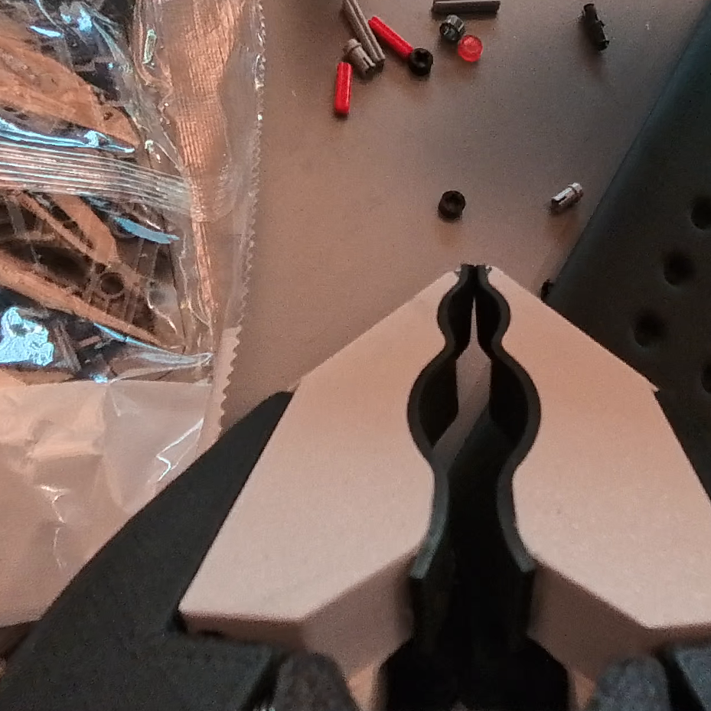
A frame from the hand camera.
(1) Depth estimate for the point at (239, 375), please. I need it in metres.
Solution: 0.166m.
(2) 0.1m — is the point at (673, 186) closer than that to the camera?
Solution: No.
(3) From where this photo was taken, how far away is the point at (438, 535)? I need it in metres.
Solution: 0.073m.
(4) ok so the point at (286, 125) and the point at (471, 599), which one is further away from the camera in this shot
Solution: The point at (286, 125).
(5) So how far away from us is the point at (644, 255) in this picture? I need it in metres.
Solution: 0.160m.
(6) What distance separates the point at (286, 125) from the point at (340, 689)? I need it in metres.
Solution: 0.159m.
